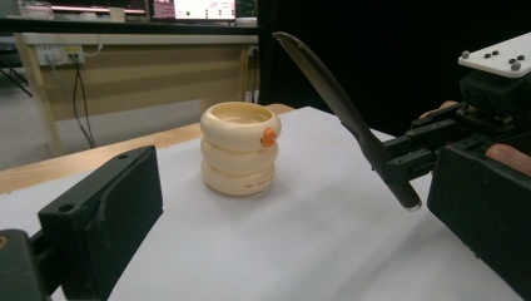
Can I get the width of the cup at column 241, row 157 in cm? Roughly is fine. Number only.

10

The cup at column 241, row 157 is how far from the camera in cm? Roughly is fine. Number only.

32

